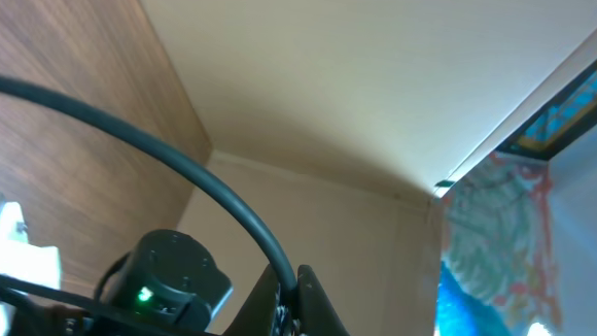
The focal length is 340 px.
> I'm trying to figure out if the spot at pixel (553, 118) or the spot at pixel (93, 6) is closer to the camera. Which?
The nearer one is the spot at pixel (93, 6).
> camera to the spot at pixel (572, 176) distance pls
The spot at pixel (572, 176) sits about 256 cm away.
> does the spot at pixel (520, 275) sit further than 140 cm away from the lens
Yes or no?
yes
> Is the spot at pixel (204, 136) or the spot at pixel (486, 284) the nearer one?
The spot at pixel (204, 136) is the nearer one.
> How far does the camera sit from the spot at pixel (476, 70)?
That's 59 cm.
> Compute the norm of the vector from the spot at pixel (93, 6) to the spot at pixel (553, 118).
That's roughly 317 cm.
